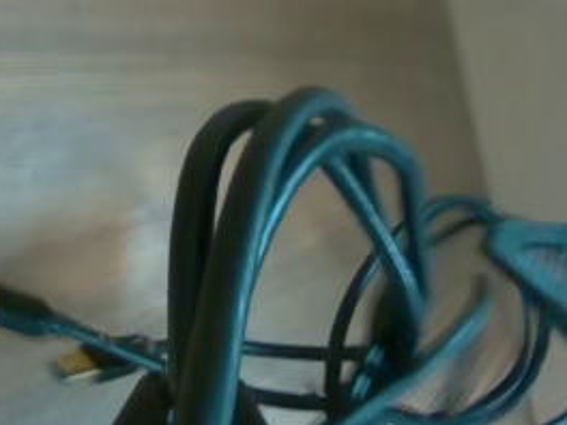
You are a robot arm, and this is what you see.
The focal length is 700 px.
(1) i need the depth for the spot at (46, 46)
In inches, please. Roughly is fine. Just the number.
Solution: 13
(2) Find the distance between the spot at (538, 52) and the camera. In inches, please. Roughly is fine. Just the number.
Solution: 33
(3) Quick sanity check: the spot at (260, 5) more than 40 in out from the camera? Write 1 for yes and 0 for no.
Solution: 0
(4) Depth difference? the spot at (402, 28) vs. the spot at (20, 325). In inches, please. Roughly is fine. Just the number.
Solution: 17
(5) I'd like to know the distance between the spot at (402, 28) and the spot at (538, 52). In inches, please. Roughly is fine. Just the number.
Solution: 8
